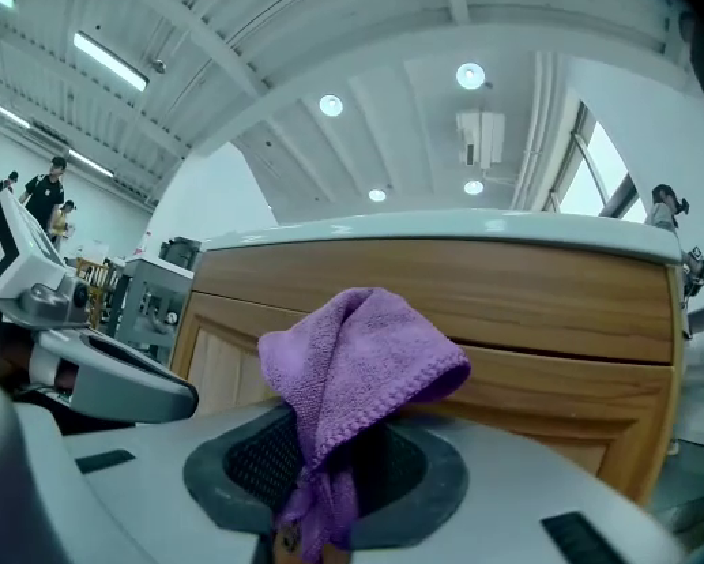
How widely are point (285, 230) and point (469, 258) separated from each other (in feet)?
0.608

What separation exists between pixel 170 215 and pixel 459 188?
6560 millimetres

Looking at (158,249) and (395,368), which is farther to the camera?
(158,249)

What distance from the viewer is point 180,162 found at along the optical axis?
2.706 meters

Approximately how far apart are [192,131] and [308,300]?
12.661 feet

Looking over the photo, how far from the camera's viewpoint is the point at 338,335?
0.102 meters

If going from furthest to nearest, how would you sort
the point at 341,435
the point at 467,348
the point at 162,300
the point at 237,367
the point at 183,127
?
the point at 183,127 → the point at 162,300 → the point at 237,367 → the point at 467,348 → the point at 341,435

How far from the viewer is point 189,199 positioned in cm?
266.1

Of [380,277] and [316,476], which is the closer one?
[316,476]

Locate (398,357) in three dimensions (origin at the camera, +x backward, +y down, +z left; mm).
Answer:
(-81, 31, -19)

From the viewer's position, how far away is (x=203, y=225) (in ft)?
9.914

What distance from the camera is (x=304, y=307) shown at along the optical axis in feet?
0.584

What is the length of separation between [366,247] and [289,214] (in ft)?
22.177

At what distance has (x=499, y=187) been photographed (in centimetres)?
482.3

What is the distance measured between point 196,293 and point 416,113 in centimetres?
505.9

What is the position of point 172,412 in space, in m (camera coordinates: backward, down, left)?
(-0.085, 0.081, 0.110)

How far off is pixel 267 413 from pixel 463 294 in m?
0.133

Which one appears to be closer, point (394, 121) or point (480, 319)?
point (480, 319)

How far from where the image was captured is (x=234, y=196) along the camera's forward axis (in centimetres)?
361.0

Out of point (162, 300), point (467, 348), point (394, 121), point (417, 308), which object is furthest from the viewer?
point (394, 121)

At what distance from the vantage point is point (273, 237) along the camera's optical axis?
23.1cm

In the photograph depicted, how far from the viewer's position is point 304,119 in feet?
12.107

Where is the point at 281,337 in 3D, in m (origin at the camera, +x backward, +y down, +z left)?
(-0.109, 0.031, 0.040)
